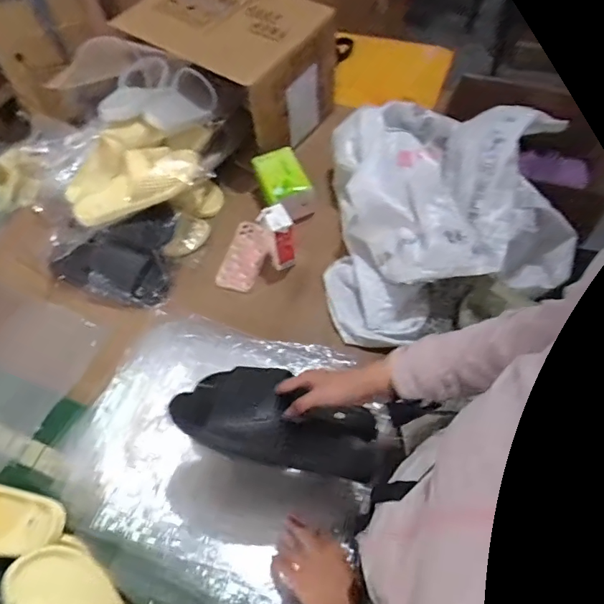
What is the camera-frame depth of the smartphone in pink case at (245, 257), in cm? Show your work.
Edge pixels: (259, 224), (230, 290)
True size across the view ≈ 14.9 cm
Size in pixels = √((259 - 230)² + (290 - 224)²) = 72 px
Focal length ≈ 470 px
Depth = focal length × true size / size in pixels = 470 × 14.9 / 72 = 97.3 cm
